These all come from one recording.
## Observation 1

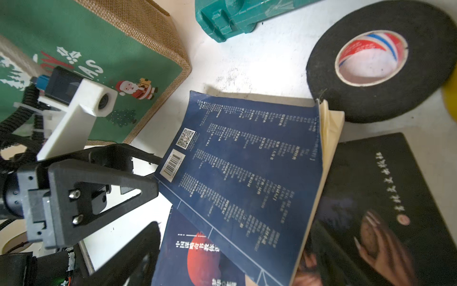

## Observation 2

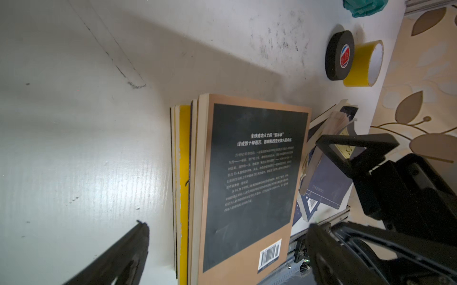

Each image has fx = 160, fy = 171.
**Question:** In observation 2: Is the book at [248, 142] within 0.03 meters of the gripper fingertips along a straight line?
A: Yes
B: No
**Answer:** B

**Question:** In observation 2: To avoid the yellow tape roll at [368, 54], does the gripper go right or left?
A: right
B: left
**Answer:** B

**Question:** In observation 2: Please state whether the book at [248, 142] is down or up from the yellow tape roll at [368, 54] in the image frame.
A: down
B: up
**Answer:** A

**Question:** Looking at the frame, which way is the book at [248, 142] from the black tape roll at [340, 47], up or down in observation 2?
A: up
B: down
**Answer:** B

